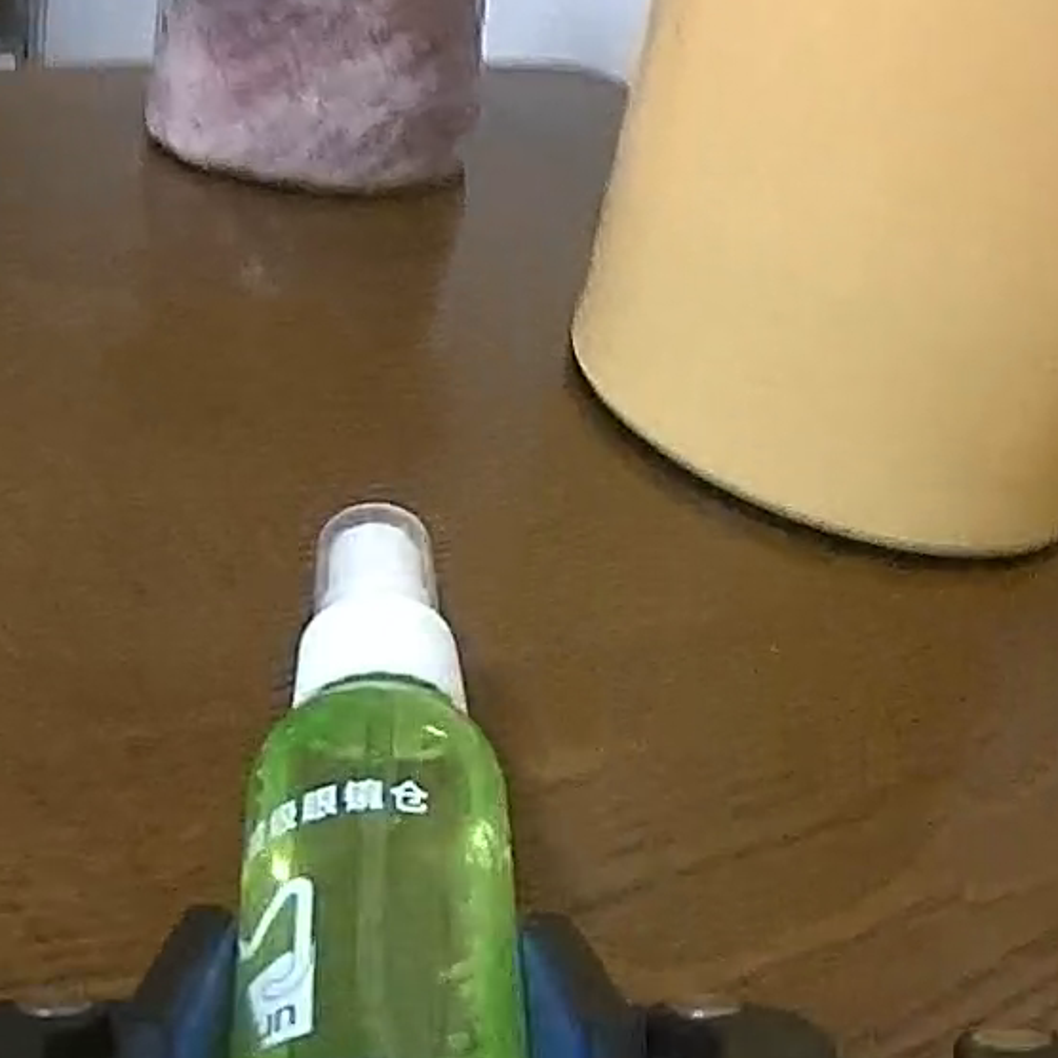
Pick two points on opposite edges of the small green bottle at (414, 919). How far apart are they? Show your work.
Physical size ~ 2.7 cm
Opposite edges: (240, 917), (514, 921)
Apparent size = sqrt((514 - 240)**2 + (921 - 917)**2) = 274 px
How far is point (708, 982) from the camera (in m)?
0.20
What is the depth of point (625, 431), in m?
0.33
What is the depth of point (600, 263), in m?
0.34
